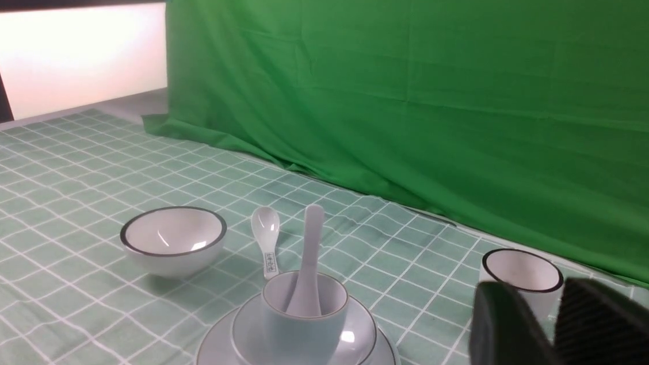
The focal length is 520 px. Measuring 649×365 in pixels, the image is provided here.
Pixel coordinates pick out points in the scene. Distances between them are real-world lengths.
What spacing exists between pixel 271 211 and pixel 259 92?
283 mm

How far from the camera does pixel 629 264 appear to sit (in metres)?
0.63

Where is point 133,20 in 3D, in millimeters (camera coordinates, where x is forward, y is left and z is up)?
(2139, 763, 649)

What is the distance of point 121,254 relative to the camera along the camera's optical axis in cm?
63.3

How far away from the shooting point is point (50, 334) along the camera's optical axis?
50.5 centimetres

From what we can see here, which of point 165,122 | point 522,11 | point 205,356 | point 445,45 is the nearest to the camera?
point 205,356

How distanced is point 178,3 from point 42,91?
1.10 m

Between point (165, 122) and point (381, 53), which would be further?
point (165, 122)

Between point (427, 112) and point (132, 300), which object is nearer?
point (132, 300)

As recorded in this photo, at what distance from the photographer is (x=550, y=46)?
1.982ft

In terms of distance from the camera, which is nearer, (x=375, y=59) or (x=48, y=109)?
(x=375, y=59)

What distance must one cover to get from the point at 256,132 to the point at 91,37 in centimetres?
134.7

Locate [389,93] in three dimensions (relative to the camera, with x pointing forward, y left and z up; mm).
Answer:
(754, -94, 129)

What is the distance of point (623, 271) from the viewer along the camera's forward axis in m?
0.64

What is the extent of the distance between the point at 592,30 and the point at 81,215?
26.45 inches

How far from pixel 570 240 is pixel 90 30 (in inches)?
73.33

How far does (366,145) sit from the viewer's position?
0.80 m

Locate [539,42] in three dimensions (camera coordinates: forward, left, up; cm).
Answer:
(61.0, -25.5, 16.6)

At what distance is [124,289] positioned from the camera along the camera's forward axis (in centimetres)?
57.2

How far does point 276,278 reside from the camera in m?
0.46

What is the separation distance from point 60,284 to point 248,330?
0.816ft

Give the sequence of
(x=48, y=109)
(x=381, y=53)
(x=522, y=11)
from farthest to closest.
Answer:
(x=48, y=109) → (x=381, y=53) → (x=522, y=11)

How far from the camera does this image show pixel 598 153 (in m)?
0.61
